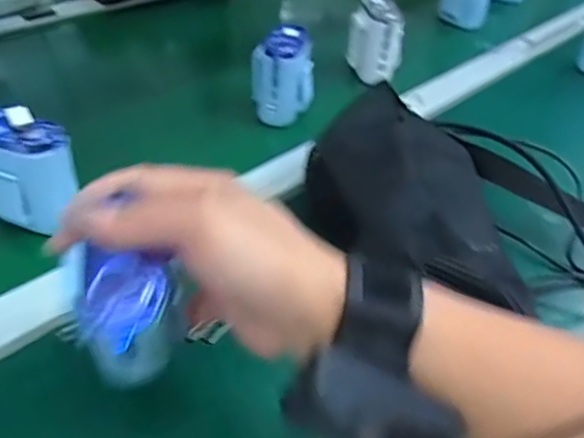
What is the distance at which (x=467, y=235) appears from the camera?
15.30 inches

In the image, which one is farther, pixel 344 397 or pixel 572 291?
pixel 572 291

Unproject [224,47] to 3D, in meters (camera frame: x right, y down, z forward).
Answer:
(-0.110, -0.283, 0.973)

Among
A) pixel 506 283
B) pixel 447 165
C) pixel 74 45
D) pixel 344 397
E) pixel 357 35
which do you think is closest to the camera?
pixel 344 397

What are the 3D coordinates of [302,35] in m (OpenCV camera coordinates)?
(0.010, -0.184, 0.592)

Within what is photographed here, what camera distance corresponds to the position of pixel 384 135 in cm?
44.2

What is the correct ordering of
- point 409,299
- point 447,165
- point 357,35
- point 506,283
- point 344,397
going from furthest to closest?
point 357,35
point 447,165
point 506,283
point 409,299
point 344,397

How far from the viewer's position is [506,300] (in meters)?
0.36

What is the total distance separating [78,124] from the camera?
0.87m

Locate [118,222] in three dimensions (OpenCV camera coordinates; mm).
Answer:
(-79, 2, 268)

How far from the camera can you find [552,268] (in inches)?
18.44

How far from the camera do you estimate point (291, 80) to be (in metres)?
0.58

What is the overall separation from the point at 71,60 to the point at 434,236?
2.138 feet

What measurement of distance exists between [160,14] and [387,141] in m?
0.58

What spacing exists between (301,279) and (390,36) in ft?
1.57

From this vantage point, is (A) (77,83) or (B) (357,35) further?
(A) (77,83)

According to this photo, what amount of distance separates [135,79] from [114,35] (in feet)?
0.23

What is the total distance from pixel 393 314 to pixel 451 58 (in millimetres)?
750

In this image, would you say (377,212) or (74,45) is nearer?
(377,212)

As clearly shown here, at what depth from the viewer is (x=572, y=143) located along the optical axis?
2.463 feet

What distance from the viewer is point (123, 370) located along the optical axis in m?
0.29

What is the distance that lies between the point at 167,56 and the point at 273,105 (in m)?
0.41

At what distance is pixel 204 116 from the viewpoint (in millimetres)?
987
